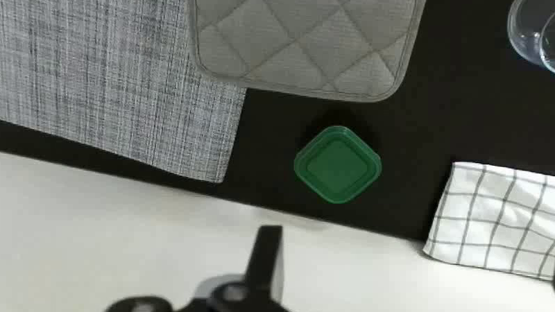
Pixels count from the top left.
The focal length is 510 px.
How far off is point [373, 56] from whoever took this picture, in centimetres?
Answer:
47.5
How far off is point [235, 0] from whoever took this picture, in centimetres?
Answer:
46.0
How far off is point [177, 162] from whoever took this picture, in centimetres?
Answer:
68.8
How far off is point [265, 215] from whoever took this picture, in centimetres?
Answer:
70.2
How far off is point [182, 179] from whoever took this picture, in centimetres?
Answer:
70.5
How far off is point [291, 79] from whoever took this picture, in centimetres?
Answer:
49.2
